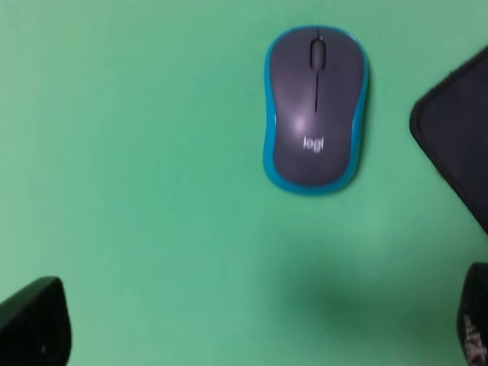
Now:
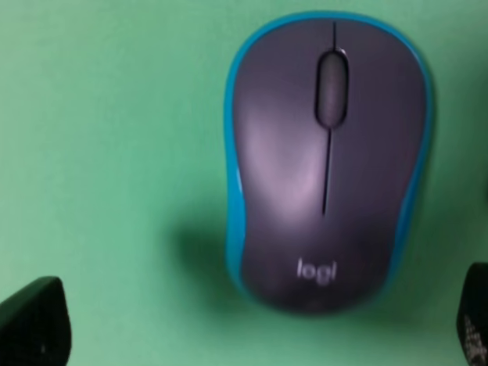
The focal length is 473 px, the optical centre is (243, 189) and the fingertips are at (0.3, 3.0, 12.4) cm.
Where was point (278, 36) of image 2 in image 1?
[293, 34]
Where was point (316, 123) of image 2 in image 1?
[310, 70]
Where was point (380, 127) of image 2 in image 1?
[343, 73]
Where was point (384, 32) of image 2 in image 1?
[342, 33]
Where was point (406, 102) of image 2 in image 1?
[355, 62]
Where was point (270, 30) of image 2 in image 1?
[287, 32]
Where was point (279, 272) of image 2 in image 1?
[294, 149]
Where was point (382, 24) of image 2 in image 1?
[340, 30]
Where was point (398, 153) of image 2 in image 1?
[352, 86]
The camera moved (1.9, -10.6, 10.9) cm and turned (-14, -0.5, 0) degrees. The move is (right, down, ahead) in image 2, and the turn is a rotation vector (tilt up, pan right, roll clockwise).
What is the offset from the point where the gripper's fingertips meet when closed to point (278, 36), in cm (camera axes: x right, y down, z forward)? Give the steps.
Same point in image 1: (293, 34)
Lens distortion: small
Without the rotation = (293, 34) rotated by (14, 0.5, 0) degrees = (304, -108)
Disparity in y = -108 - 36 = -144 px
Pixels from centre = -108 - 189 = -297 px
Depth = (focal length * move down - pixels from centre * move ahead) / disparity = (473 * (-10.6) - (-297) * 10.9) / (-144) = (-5013.8 - (-3237.3)) / (-144) = -1776.5 / (-144) = 12.3 cm
Right of the camera = (x - centre x) * depth / focal length = (278 - 243) * 12.3 / 473 = 0.9 cm
Down from the camera = (y - centre y) * depth / focal length = (36 - 189) * 12.3 / 473 = -4.0 cm
From the fingertips = (right, down, depth) - fingertips = (0.9, -4.0, 12.3) - (0.3, 3.0, 12.4) = (0.6, -7.0, -0.1) cm
Between the fingers? no
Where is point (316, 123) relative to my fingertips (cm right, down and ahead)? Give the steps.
Same point in image 1: (310, 70)
Lens distortion: small
Without the rotation = (310, 70) rotated by (14, 0.5, 0) degrees = (321, -64)
Disparity in y = -64 - 123 = -187 px
Pixels from centre = -64 - 189 = -253 px
Depth = (focal length * move down - pixels from centre * move ahead) / disparity = (473 * (-10.6) - (-253) * 10.9) / (-187) = (-5013.8 - (-2757.7)) / (-187) = -2256.1 / (-187) = 12.1 cm
Right of the camera = (x - centre x) * depth / focal length = (316 - 243) * 12.1 / 473 = 1.9 cm
Down from the camera = (y - centre y) * depth / focal length = (123 - 189) * 12.1 / 473 = -1.7 cm
From the fingertips = (right, down, depth) - fingertips = (1.9, -1.7, 12.1) - (0.3, 3.0, 12.4) = (1.6, -4.7, -0.3) cm
Between the fingers? no
